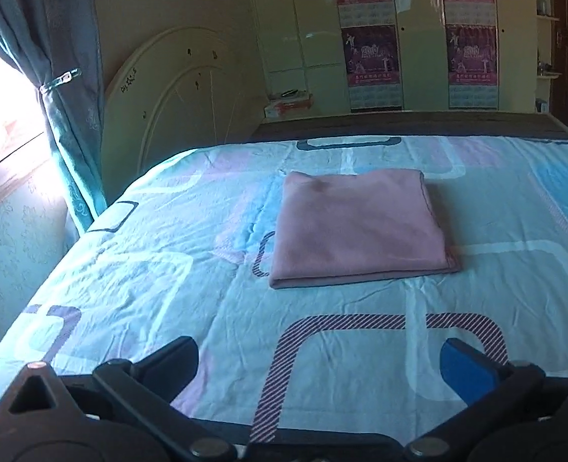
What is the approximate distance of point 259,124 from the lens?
248.9 cm

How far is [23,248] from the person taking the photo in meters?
0.87

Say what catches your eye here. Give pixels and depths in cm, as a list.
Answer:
- bed sheet [505, 264]: 44.6 cm
- pink garment [360, 231]: 53.3 cm

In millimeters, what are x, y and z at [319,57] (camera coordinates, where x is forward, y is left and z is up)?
(2603, -241, 1319)

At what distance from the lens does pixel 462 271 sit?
456mm

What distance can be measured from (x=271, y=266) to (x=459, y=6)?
266.2cm

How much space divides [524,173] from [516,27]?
2378 millimetres

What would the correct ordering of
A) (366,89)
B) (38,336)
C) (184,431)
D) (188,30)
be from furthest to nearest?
(366,89) → (188,30) → (38,336) → (184,431)

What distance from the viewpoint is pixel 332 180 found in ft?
2.20

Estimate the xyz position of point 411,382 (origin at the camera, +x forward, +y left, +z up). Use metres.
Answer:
(0.337, -0.127, -0.152)

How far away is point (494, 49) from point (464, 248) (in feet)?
8.51

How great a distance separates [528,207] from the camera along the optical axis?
55.0cm

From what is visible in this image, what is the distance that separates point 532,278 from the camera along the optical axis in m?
0.41

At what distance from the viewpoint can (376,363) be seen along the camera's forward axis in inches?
14.44

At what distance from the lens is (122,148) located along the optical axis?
45.04 inches

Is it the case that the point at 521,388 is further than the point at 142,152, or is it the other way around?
the point at 142,152

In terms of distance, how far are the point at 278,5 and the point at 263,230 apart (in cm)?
245.1

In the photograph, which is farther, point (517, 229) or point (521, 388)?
point (517, 229)
